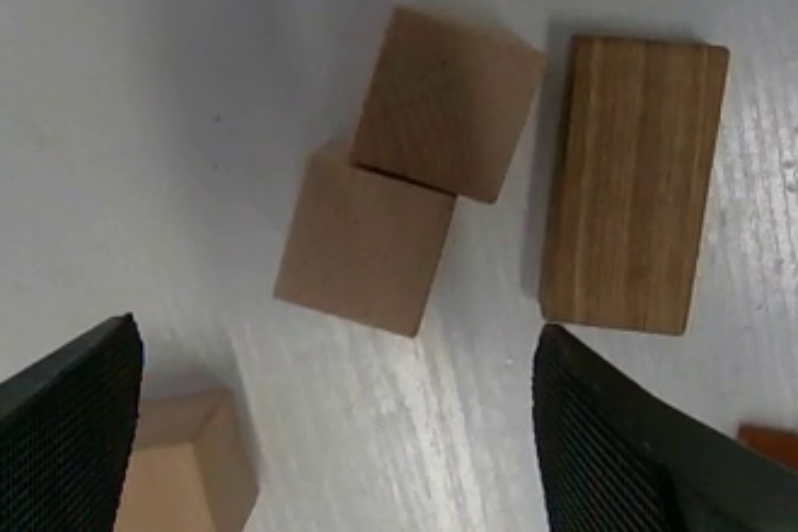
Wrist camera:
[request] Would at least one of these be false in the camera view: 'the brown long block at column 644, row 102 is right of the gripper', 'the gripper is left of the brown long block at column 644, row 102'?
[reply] No.
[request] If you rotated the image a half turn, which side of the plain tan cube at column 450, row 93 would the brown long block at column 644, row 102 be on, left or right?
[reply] Left.
